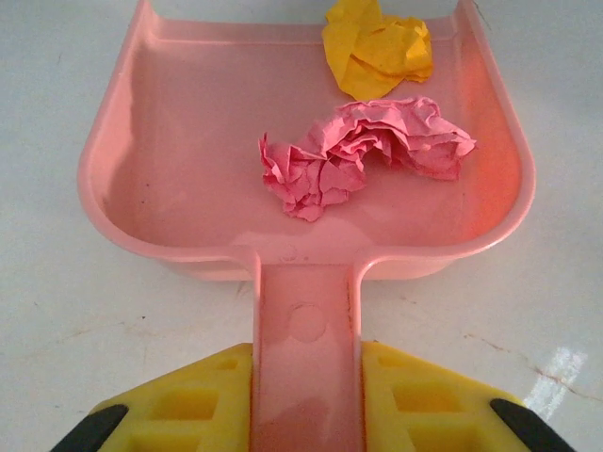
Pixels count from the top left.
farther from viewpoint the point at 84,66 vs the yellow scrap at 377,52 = point at 84,66
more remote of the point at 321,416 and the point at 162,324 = point at 162,324
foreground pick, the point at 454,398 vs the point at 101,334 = point at 454,398
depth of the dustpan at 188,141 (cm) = 15.1
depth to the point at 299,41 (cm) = 16.6
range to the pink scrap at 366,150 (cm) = 13.8
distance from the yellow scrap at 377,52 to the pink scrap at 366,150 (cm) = 4.2
